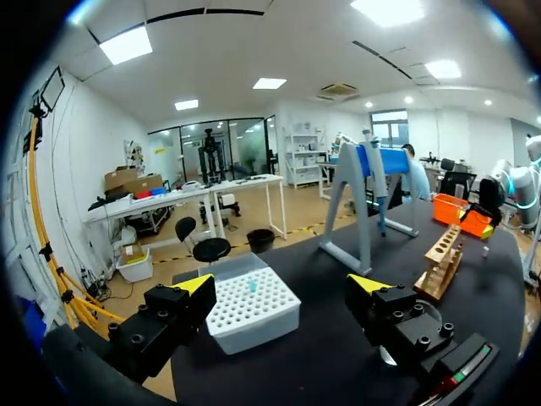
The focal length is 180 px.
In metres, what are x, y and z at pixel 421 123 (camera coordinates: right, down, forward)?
(4.138, -2.567, 3.534)

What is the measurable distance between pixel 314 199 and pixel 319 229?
1.437m

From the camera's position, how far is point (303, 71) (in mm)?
2620

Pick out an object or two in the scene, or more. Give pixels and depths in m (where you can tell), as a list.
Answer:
- pipette (379, 172): 0.320 m
- white tip box (254, 309): 0.212 m
- orange bin (448, 210)

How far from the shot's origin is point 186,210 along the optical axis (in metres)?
3.657

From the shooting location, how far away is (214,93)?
3.294 meters

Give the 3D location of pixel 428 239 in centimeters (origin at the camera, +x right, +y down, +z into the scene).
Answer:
(47.6, 9.0, 42.4)

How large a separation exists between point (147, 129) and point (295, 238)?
557.4 cm

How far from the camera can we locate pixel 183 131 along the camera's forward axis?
4.671 m

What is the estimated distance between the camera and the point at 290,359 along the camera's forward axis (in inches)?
7.33

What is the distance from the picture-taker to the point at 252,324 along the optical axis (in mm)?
191

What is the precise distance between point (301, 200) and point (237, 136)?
3.409m

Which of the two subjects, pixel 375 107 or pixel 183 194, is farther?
pixel 375 107

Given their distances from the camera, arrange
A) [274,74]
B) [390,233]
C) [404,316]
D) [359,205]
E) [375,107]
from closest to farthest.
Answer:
[404,316] < [359,205] < [390,233] < [274,74] < [375,107]

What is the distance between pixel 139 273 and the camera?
1316 mm

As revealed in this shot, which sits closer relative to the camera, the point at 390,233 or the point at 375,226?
the point at 390,233

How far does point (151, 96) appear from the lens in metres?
2.408

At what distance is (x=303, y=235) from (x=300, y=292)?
1905 mm
